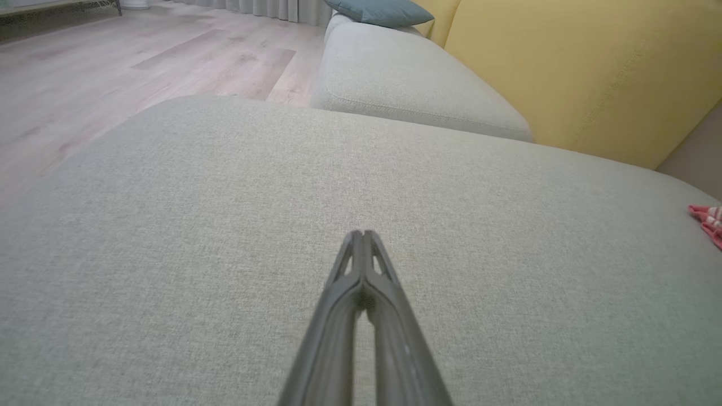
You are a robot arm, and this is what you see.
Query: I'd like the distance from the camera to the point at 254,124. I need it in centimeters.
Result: 35.4 centimeters
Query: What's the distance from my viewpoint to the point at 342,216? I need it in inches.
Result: 9.7 inches
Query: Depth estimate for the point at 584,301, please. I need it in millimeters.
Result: 225 millimeters
